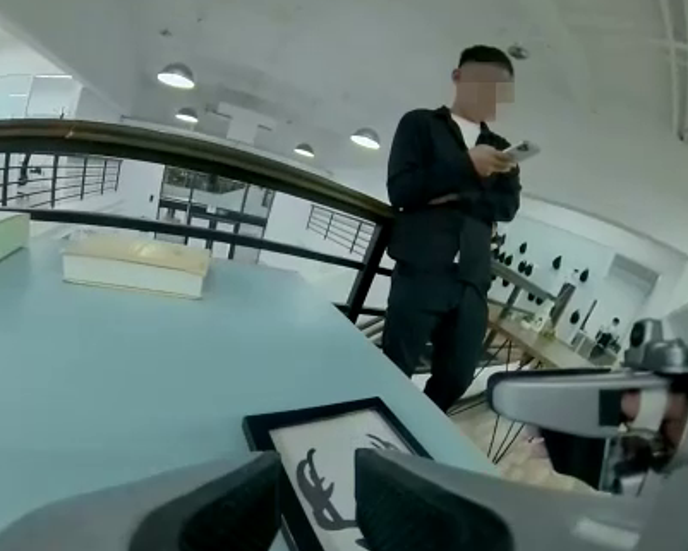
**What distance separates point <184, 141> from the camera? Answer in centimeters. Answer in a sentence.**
The camera sees point <184, 141> at a depth of 54.1 centimeters.

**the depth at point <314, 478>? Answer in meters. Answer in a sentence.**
Seen from the camera, point <314, 478> lies at a depth of 0.143 meters.

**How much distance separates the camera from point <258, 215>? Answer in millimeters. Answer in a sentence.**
In this image, the depth of point <258, 215> is roughly 5886 millimeters.

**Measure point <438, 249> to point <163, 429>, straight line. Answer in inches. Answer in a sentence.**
Point <163, 429> lies at a distance from point <438, 249> of about 31.7 inches.

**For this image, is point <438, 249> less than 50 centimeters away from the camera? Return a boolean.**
false

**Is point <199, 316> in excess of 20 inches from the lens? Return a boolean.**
false

